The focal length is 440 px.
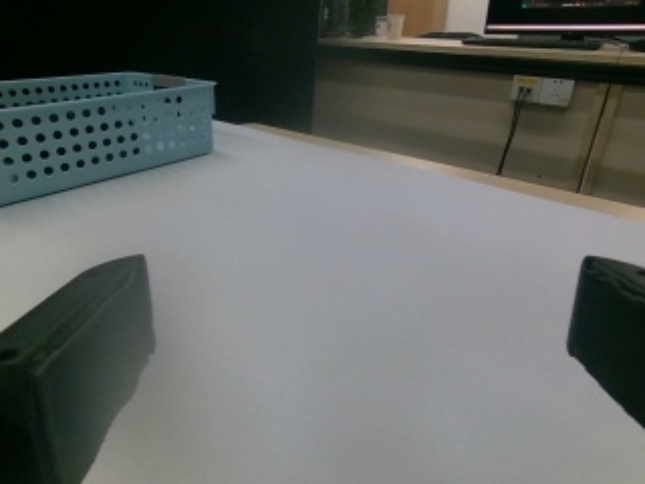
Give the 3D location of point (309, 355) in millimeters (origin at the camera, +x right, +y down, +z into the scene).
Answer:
(-7, 59, 228)

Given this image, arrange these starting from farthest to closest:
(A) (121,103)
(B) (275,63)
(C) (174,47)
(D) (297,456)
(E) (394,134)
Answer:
(E) (394,134) > (B) (275,63) > (C) (174,47) > (A) (121,103) > (D) (297,456)

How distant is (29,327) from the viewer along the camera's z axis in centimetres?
6.2

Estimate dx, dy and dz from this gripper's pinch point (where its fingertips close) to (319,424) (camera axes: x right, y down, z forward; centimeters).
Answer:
(-0.9, 7.3, 7.8)

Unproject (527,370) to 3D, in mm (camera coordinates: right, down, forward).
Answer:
(102, 64, 219)

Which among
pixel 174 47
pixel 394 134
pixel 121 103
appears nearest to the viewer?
pixel 121 103

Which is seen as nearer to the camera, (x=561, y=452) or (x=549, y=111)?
(x=561, y=452)

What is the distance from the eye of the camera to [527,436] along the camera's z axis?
18.4 centimetres

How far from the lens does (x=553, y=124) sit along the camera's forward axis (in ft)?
4.415

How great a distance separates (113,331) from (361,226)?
300 mm

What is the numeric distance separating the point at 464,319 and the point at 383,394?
77 mm

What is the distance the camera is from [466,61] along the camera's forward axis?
140.7 cm

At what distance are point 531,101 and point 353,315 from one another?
1327 millimetres

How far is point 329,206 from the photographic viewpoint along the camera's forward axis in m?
0.401

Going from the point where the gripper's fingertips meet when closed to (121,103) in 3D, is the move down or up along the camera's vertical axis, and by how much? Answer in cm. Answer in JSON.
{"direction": "up", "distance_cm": 14.5}

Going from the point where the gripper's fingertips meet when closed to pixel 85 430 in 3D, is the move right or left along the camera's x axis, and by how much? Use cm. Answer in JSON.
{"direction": "left", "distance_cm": 4.4}

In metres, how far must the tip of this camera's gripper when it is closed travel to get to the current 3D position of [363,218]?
0.268

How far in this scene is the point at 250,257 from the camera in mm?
318

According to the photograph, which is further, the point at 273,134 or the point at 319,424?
the point at 273,134

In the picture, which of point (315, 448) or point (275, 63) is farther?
point (275, 63)

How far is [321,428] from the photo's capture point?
0.617 ft

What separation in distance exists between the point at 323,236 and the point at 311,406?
16.7 centimetres

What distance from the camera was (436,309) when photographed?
0.264 meters

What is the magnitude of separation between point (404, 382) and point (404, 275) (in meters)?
0.097

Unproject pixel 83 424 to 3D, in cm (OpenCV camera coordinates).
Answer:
(-3.6, 2.7, 6.5)

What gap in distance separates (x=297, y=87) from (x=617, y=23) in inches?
43.05

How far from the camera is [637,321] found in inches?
2.88
